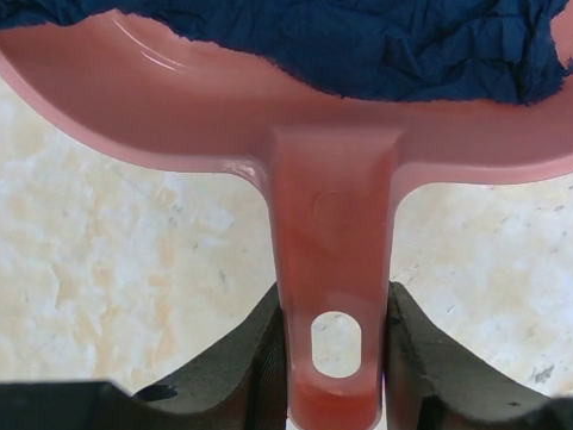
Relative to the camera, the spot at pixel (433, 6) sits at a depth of 112 millimeters.
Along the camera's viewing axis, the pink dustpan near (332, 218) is 111 millimeters out.
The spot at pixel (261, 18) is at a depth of 120 millimeters.
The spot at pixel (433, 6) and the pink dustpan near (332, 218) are 52 millimeters apart.
